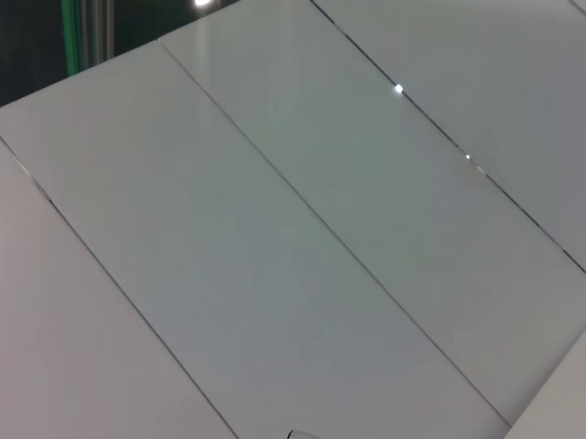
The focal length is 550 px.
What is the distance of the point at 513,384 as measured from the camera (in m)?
1.032

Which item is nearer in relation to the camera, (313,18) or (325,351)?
(325,351)

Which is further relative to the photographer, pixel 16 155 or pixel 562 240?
pixel 562 240

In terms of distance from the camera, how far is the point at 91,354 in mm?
881

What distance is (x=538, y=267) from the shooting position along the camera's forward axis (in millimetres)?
1135

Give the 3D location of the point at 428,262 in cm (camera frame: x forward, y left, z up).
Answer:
(108.2, -25.2, -8.0)

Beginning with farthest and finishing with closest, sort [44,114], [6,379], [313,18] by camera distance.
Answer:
[313,18]
[44,114]
[6,379]

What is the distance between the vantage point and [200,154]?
1054 mm

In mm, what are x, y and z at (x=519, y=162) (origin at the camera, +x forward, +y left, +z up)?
(1128, -446, 119)

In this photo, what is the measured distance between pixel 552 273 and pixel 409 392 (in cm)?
40.9

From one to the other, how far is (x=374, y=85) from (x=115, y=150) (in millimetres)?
554

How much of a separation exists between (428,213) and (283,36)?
1.601 feet

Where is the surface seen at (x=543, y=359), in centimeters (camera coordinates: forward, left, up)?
(106.4, -46.5, -26.4)

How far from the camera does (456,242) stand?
3.645 ft

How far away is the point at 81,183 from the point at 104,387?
35.3 centimetres

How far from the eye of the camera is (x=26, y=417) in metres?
0.827

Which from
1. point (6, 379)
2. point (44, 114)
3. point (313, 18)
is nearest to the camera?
point (6, 379)

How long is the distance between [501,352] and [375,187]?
39.2 cm

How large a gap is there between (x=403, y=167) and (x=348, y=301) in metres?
0.314

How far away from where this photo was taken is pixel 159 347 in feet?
2.984

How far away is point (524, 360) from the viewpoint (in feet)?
3.458

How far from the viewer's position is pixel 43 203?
0.952 metres
